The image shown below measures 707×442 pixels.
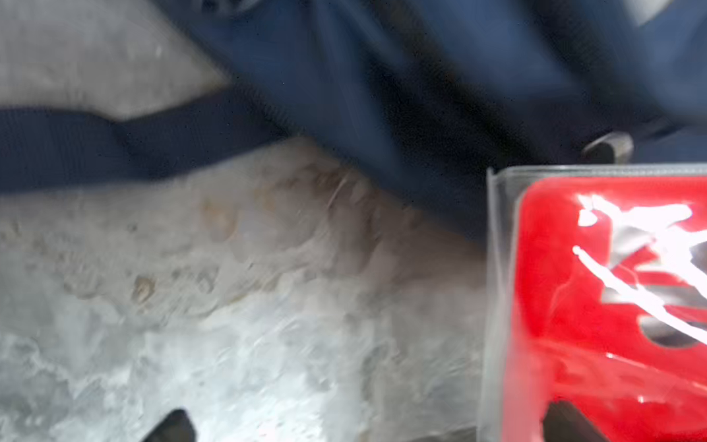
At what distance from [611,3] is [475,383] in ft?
0.582

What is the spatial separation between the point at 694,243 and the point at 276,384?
147 millimetres

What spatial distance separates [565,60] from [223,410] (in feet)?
0.525

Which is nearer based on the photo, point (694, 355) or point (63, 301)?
point (694, 355)

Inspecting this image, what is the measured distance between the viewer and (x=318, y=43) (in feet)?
0.440

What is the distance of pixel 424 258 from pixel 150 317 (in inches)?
4.63

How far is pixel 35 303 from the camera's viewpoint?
147mm

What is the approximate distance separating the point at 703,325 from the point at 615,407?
27 millimetres

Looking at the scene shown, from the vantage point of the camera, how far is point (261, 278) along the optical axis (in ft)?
0.586

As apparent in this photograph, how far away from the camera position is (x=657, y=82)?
113 mm

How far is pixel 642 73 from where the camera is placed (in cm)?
11.1

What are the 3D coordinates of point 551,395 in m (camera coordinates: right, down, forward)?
(0.047, 0.038, 0.108)

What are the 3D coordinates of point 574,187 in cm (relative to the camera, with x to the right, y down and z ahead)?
(4.8, -0.7, 9.4)

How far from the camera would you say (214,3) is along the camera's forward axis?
124 millimetres

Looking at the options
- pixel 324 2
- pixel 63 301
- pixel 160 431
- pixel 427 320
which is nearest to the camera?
pixel 160 431

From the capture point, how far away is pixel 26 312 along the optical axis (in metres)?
0.146

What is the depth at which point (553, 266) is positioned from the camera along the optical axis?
3.87 inches

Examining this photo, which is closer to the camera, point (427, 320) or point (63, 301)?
point (63, 301)

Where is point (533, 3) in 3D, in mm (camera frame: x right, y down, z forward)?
(45, -51, 105)

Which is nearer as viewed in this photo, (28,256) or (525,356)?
(525,356)

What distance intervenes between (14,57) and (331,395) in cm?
16.2

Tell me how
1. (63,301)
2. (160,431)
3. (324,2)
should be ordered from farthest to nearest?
(63,301) → (324,2) → (160,431)

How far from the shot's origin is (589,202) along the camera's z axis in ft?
0.307
